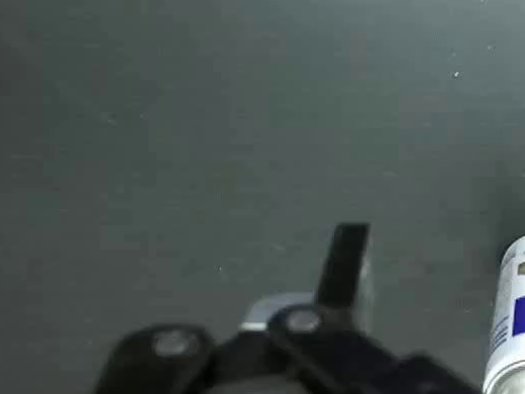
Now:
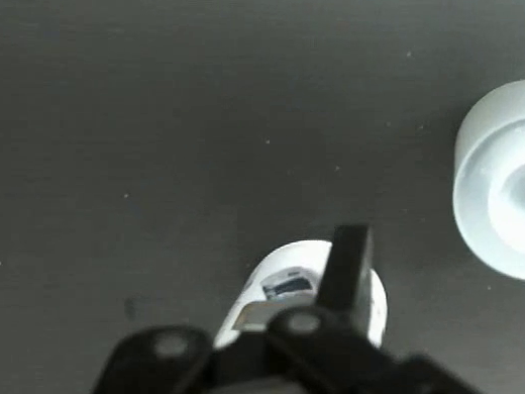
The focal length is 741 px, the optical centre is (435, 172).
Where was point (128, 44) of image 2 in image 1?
[451, 120]
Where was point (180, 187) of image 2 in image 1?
[468, 199]
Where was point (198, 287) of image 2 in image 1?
[470, 258]
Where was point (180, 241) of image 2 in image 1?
[464, 231]
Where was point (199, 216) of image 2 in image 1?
[477, 216]
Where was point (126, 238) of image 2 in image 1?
[433, 228]
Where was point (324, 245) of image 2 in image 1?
out of view
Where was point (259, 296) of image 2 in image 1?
out of view
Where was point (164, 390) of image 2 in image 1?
on the gripper
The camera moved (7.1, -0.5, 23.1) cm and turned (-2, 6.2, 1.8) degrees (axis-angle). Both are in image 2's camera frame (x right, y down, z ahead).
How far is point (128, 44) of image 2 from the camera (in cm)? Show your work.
Same point in image 1: (451, 120)
Lens distortion: small
Without the rotation = (451, 120) rotated by (2, -6.2, -1.8) degrees = (369, 94)
Shift in x = 369 - 128 = 241 px
Pixels from centre = 369 - 435 = -66 px
Depth = (focal length × move right - pixels from centre × move ahead) / shift = (741 × 7.1 - (-66) × 23.1) / 241 = (5261.1 - (-1524.6)) / 241 = 6785.7 / 241 = 28.2 cm
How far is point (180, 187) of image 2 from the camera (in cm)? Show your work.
Same point in image 1: (468, 199)
Lens distortion: small
Without the rotation = (468, 199) rotated by (2, -6.2, -1.8) degrees = (388, 173)
Shift in x = 388 - 180 = 208 px
Pixels from centre = 388 - 435 = -47 px
Depth = (focal length × move right - pixels from centre × move ahead) / shift = (741 × 7.1 - (-47) × 23.1) / 208 = (5261.1 - (-1085.7)) / 208 = 6346.8 / 208 = 30.5 cm
